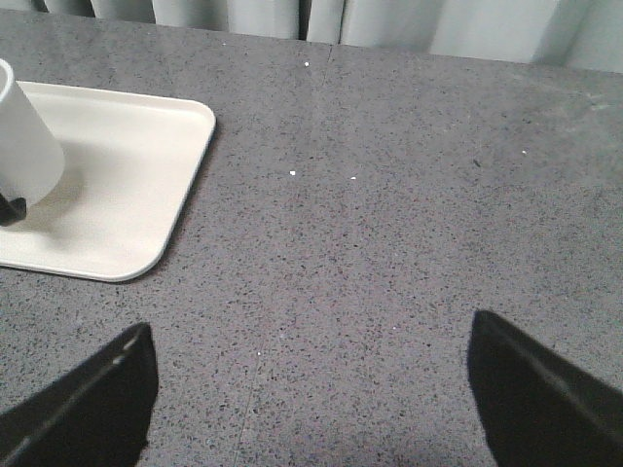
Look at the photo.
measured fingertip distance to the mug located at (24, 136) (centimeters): 32.4
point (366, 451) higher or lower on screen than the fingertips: lower
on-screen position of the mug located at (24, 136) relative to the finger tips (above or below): above
